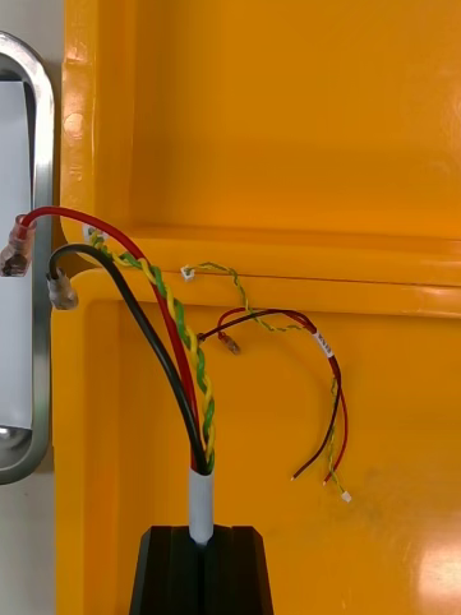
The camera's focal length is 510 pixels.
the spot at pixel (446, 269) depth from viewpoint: 0.239 m
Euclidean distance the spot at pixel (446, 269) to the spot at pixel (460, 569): 0.220 m
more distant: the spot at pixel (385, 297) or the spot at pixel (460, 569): The spot at pixel (460, 569)
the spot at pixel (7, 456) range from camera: 0.304 m
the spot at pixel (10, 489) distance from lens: 0.335 m
